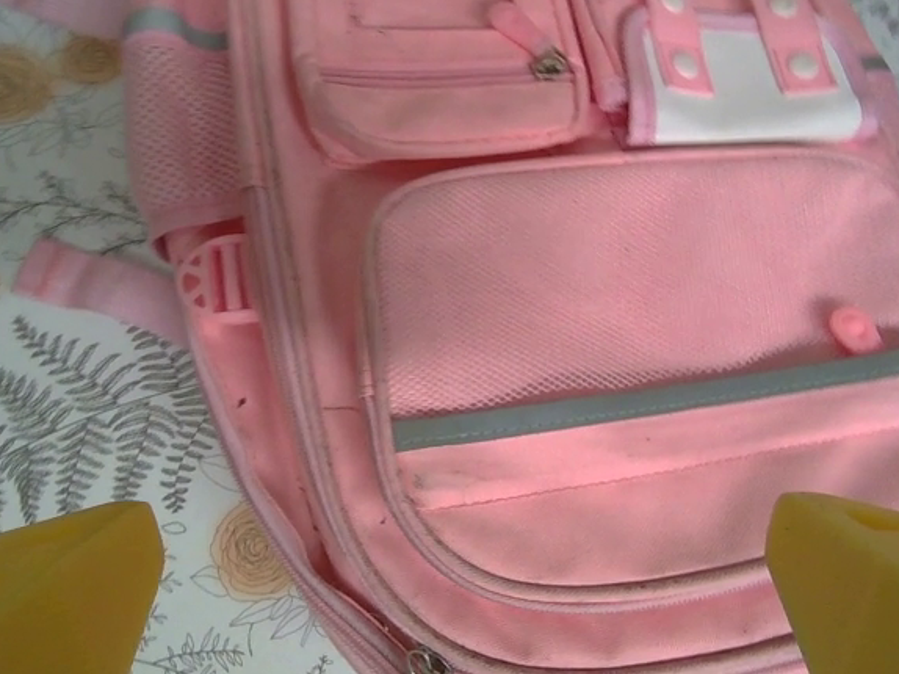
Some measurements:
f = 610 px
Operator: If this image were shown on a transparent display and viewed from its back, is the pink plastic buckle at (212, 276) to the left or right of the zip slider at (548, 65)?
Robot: right
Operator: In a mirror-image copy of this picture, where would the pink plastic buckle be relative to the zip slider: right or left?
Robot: right
